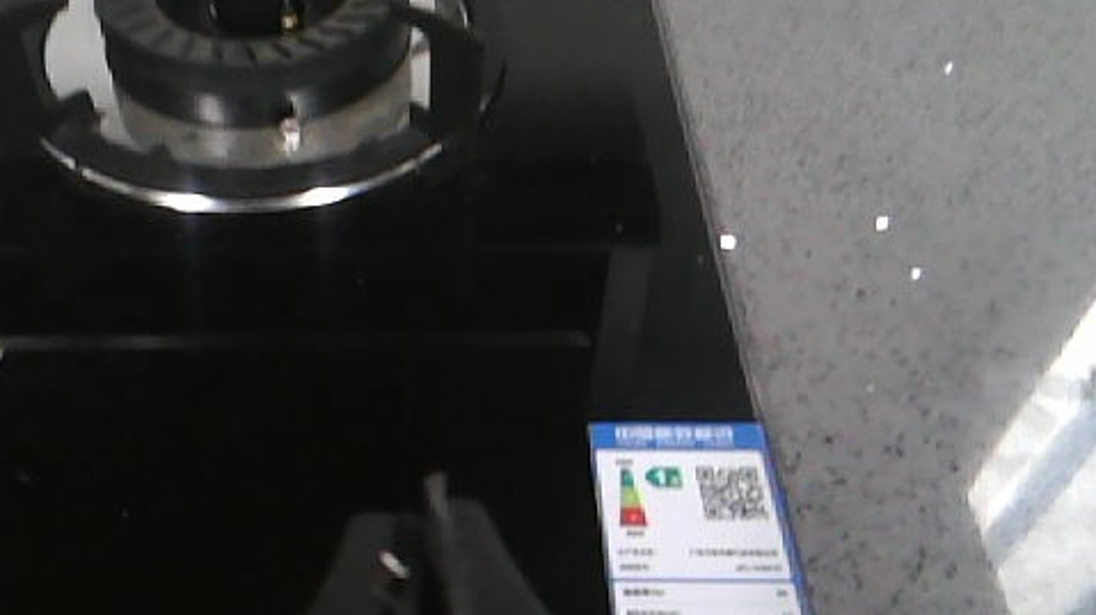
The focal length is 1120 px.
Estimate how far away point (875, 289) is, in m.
0.344
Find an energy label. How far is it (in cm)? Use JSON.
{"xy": [703, 547], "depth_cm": 27.8}
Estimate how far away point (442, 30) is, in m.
0.365
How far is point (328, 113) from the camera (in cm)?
37.4
